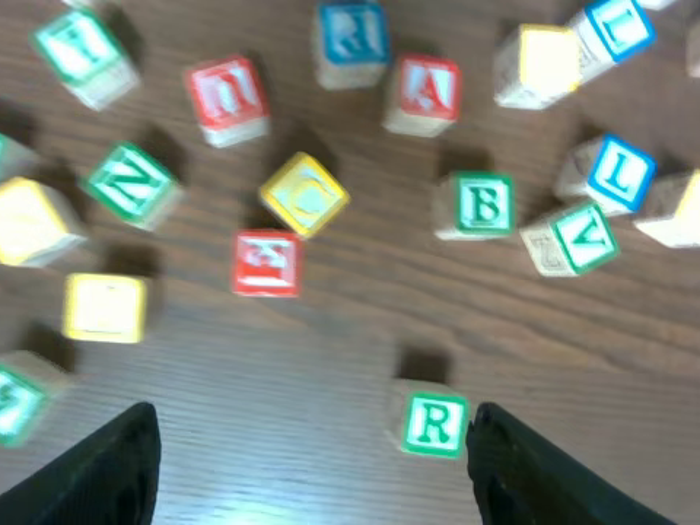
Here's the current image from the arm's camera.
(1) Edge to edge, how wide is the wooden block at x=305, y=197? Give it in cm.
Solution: 3 cm
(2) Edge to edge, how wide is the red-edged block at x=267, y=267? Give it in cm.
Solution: 3 cm
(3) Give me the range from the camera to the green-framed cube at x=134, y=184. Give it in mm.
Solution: 217 mm
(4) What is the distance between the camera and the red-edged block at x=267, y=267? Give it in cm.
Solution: 22 cm
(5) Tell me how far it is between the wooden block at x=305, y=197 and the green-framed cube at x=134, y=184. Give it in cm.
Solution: 8 cm
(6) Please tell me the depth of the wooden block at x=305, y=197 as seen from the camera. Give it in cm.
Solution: 23 cm
